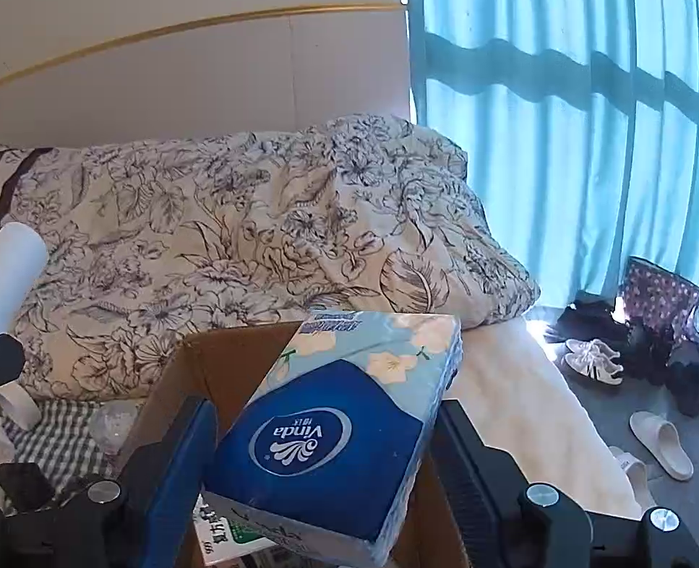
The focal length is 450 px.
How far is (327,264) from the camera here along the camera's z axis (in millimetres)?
595

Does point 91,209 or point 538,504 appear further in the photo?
point 91,209

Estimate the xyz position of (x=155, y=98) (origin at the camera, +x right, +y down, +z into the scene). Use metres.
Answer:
(-0.562, -0.548, 1.141)

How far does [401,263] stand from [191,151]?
514 millimetres

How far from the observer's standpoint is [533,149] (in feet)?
4.360

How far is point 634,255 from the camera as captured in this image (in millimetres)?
1563

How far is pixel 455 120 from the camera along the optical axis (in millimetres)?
1301

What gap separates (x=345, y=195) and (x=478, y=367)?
0.319 m

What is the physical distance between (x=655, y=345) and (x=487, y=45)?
3.783ft

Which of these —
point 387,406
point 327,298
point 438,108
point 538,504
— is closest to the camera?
point 538,504

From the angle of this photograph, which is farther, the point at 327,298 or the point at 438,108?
the point at 438,108

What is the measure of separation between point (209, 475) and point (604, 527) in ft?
0.290

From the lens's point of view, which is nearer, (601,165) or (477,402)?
(477,402)

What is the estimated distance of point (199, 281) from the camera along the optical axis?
0.639m

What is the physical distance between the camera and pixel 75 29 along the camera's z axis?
102.2cm

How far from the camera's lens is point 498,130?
1314 mm

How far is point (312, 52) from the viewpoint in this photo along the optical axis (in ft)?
3.681

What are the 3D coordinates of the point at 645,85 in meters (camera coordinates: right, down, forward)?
(1.064, -0.704, 1.221)

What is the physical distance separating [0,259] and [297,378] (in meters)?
0.153

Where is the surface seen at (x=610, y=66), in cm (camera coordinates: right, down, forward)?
(88.8, -73.0, 118.6)

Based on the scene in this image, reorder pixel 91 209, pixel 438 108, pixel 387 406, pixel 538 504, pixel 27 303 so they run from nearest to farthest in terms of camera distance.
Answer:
pixel 538 504, pixel 387 406, pixel 27 303, pixel 91 209, pixel 438 108

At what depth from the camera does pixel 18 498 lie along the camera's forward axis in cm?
36.9

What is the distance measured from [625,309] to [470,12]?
49.45 inches
